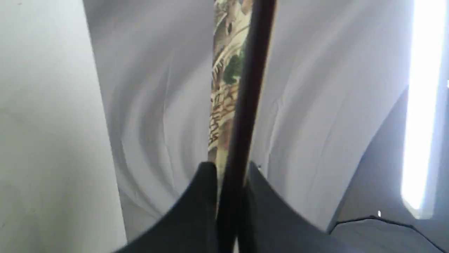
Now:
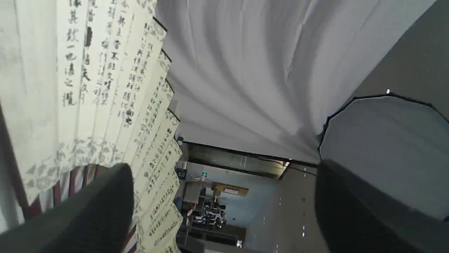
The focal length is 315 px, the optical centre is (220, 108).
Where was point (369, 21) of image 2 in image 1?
[323, 152]
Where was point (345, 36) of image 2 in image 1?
[306, 165]
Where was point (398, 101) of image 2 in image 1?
[381, 224]
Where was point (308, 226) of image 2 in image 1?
out of view
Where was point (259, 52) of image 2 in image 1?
hidden
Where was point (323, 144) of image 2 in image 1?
out of view
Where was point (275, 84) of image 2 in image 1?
hidden
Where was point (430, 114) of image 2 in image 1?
[416, 236]
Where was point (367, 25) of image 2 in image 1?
[322, 155]
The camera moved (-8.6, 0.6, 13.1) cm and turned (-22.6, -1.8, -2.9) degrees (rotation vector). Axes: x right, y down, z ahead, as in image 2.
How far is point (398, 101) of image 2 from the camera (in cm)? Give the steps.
Match in image 1: (381, 224)
Lens distortion: small
With the camera's turn undone = (381, 224) rotated by (22.6, 1.8, 2.9) degrees = (380, 103)
Parallax in x = 380 - 398 = -18 px
Pixels from centre = 380 - 220 = 160 px
Depth = (focal length × move right - pixels from centre × move ahead) / parallax = (315 × (-8.6) - 160 × 13.1) / (-18) = (-2709 - 2096) / (-18) = -4805 / (-18) = 266.9 cm
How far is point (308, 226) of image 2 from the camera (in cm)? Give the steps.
Match in image 1: out of view, so can't triangulate
Estimated depth ≈ 554.2 cm
